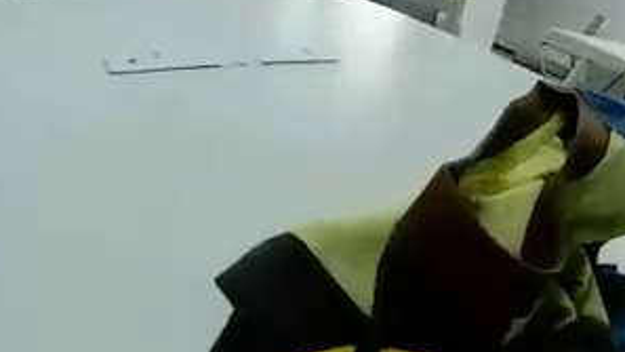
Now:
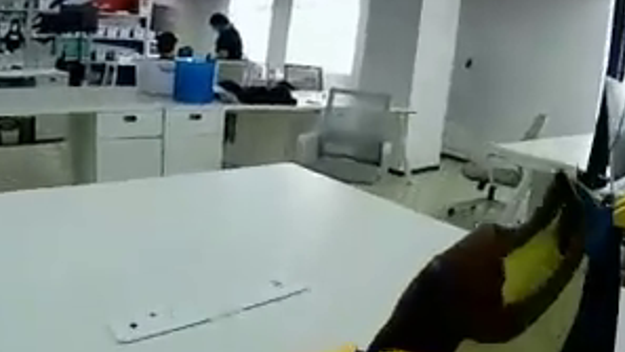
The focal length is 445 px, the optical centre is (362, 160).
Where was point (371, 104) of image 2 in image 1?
out of view
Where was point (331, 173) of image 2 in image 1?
hidden
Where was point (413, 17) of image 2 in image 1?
out of view
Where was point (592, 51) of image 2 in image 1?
out of view
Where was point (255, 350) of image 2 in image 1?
[264, 91]
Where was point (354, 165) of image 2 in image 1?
hidden
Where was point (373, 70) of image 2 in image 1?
out of view
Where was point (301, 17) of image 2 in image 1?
out of view
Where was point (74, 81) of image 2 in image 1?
out of view
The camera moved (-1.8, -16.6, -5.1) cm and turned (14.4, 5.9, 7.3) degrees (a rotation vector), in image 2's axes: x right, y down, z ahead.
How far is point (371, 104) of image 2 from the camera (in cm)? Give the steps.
Match in image 1: out of view, so can't triangulate
Depth by eye ≈ 308.2 cm
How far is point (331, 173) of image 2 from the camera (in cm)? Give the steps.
Match in image 1: hidden, so can't triangulate
Depth by eye ≈ 288.1 cm
